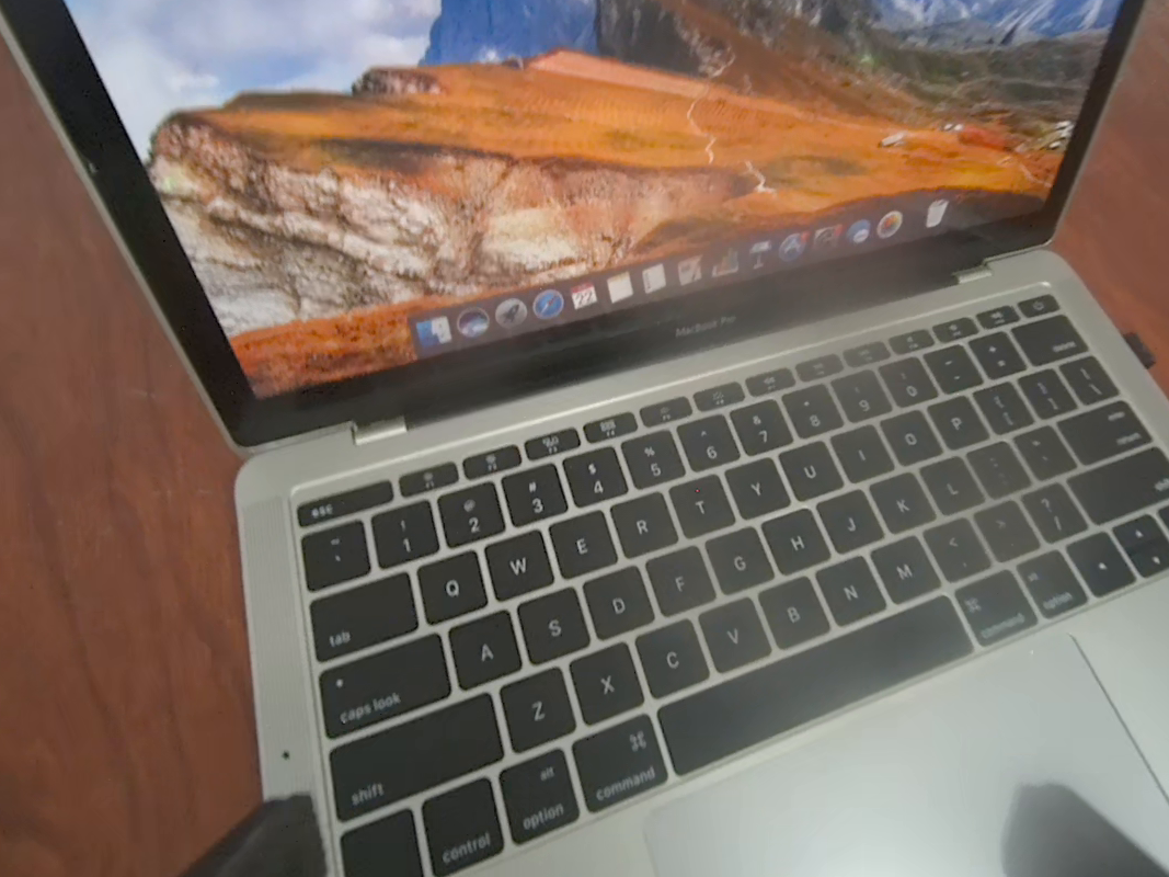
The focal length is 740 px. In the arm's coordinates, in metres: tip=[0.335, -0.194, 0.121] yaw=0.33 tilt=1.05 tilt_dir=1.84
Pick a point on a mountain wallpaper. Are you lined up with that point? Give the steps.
Mountain wallpaper: at (515, 14)
Where the gripper would land if it went straight down: (632, 863)
Error right in the image: about -0.036 m
Error up in the image: about 0.156 m
Image right, in the arm's axes = (cos(yaw), sin(yaw)) = (cos(0.33), sin(0.33)) = (0.946, 0.324)
Image up, in the arm's axes = (-sin(yaw), cos(yaw)) = (-0.324, 0.946)
Move = error right * image right + error up * image up = -0.036 * (0.946, 0.324) + 0.156 * (-0.324, 0.946) = (-0.085, 0.136) m
Target = tip + move = (0.335, -0.194) + (-0.085, 0.136) = (0.250, -0.058) m
Distance to move = sqrt((-0.085)^2 + 0.136^2) = 0.160 m
Lined up (within 0.02 m)? 0.160 >= 0.02, so no
